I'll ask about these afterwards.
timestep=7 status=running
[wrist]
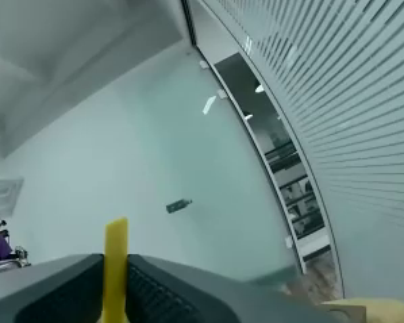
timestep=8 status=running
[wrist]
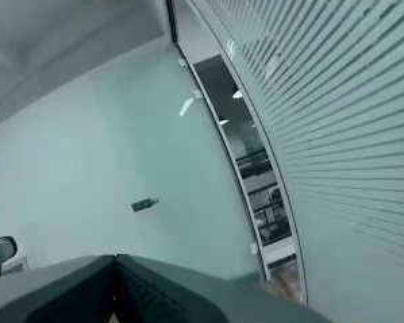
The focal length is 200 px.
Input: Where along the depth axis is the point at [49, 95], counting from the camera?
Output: 1.81 meters.
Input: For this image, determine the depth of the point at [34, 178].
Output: 1.72 meters.
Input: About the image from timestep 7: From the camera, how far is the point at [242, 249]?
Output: 1.83 meters.
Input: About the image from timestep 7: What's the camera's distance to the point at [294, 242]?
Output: 1.87 meters.
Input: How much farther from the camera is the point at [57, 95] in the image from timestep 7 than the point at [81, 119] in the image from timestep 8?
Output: 0.34 meters.
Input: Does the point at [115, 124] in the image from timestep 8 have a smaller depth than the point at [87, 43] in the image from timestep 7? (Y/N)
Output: Y.
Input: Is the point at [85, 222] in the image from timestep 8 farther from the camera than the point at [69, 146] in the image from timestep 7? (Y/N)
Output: N.
